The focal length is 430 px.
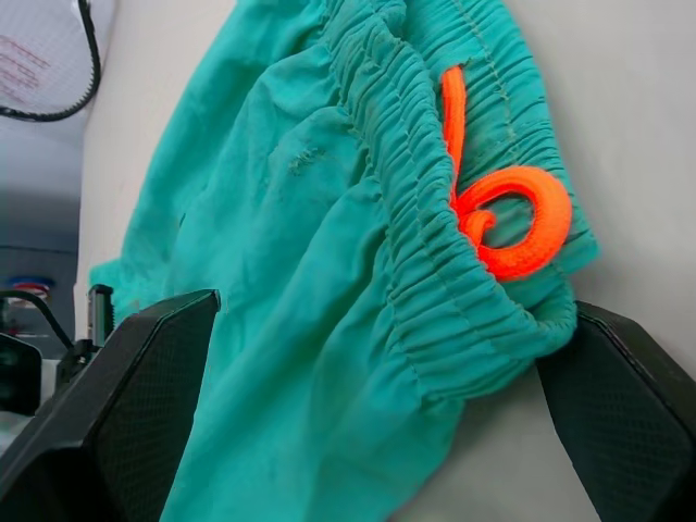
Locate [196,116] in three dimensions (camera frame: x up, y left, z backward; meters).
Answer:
(0.066, 0.072, -0.200)

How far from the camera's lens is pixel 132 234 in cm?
26.7

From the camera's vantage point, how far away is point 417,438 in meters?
0.095

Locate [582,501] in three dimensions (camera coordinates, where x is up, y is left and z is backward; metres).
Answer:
(-0.047, -0.045, -0.080)

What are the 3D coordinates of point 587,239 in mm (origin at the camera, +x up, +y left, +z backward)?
(3, -44, -77)

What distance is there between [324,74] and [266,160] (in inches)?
1.41

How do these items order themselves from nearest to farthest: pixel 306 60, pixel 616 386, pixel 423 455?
pixel 616 386
pixel 423 455
pixel 306 60

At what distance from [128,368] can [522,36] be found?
0.102 metres

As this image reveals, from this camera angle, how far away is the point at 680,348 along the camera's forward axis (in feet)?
0.241

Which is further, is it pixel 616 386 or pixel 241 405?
pixel 241 405

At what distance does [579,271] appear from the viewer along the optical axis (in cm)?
8.5

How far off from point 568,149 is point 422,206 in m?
0.032

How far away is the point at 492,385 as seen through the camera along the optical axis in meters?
0.080

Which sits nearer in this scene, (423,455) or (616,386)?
(616,386)

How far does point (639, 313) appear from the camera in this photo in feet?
0.258

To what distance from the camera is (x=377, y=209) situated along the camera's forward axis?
0.106m

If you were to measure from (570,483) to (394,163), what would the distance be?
7.3 cm

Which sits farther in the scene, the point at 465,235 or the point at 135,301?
the point at 135,301

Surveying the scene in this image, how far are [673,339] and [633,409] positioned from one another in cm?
1.8

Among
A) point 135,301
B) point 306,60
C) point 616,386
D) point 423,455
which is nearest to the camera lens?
point 616,386

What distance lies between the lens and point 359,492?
0.108 metres

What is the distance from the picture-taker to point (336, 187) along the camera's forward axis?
121 mm

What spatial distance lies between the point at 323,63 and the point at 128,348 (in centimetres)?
9.9
